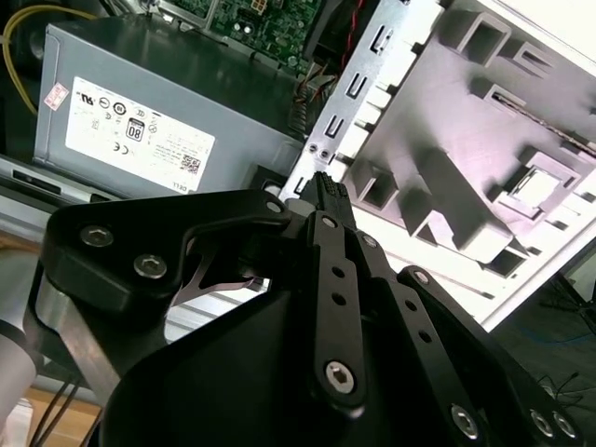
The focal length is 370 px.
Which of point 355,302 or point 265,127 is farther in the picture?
point 265,127

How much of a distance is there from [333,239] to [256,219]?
24 millimetres

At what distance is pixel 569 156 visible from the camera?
36.0 centimetres

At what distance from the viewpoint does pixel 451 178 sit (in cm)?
31.7

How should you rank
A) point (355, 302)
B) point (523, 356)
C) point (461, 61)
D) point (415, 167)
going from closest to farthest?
1. point (355, 302)
2. point (461, 61)
3. point (415, 167)
4. point (523, 356)

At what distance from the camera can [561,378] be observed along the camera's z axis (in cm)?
187.5

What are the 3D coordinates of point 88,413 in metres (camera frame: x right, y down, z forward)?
(-0.495, 0.455, 0.861)

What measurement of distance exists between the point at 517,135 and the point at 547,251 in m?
0.166

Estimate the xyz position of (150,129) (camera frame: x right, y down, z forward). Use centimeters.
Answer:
(-8.1, -5.1, 20.3)

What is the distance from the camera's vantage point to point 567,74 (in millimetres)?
320

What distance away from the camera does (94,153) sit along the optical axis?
0.211 m

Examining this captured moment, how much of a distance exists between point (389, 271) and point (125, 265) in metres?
0.076

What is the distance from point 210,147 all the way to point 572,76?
1.063 ft

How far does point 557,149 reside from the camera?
35.6cm

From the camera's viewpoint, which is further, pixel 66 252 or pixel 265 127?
pixel 265 127

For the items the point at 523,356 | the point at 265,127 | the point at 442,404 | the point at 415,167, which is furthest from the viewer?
the point at 523,356

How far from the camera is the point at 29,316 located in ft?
0.273

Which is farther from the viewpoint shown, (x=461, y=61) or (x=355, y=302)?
(x=461, y=61)

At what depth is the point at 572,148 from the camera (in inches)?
13.48

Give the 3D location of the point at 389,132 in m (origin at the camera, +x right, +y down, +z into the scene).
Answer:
(0.089, -0.086, 0.356)

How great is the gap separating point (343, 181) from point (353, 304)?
0.310 metres

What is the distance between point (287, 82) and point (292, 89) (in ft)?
0.062

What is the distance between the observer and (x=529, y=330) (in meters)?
1.681
